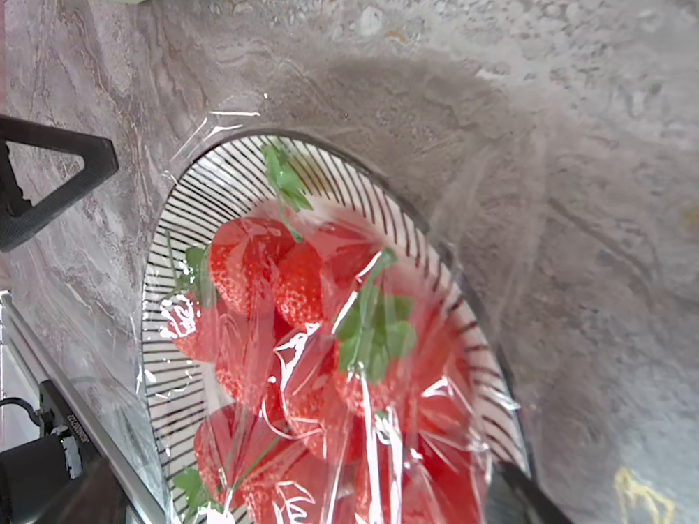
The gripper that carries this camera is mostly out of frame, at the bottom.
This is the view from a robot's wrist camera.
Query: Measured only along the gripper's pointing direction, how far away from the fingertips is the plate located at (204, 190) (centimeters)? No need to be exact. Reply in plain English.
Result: Counting only the direction the gripper points, the plate located at (204, 190) is ahead of the jaw tips by 13 cm.
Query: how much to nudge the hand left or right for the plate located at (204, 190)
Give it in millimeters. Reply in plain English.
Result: The sideways correction needed to align the end effector with the plate located at (204, 190) is 41 mm to the left.
